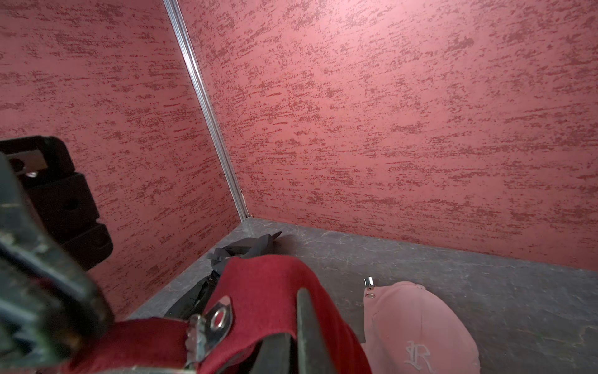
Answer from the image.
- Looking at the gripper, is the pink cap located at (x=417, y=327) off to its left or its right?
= right
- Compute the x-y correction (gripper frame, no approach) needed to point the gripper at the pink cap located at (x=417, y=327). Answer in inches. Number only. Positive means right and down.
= [8.4, 11.4]
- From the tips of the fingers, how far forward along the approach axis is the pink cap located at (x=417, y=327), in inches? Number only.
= 6.5
